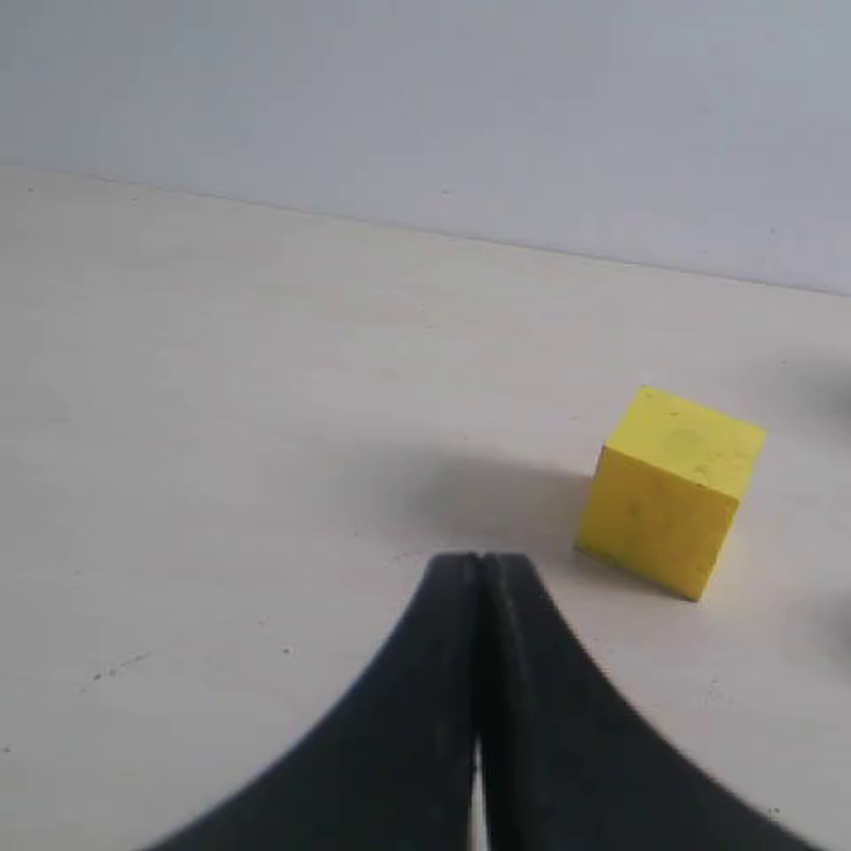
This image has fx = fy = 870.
Suppose you stand behind the camera facing the same way. Which shoulder, right or left, is the yellow cube @ [678, 460] farther from? Answer in JSON. Answer: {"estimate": "left"}
Sliding the camera sideways to get the yellow cube @ [678, 460] out of the shot quickest, which way should it move, left or right? Answer in JSON. Answer: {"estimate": "left"}
